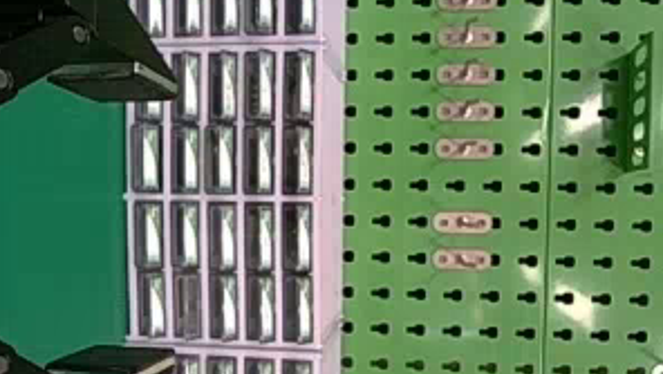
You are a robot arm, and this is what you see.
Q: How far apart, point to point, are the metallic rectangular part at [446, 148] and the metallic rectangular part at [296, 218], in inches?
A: 9.5 in
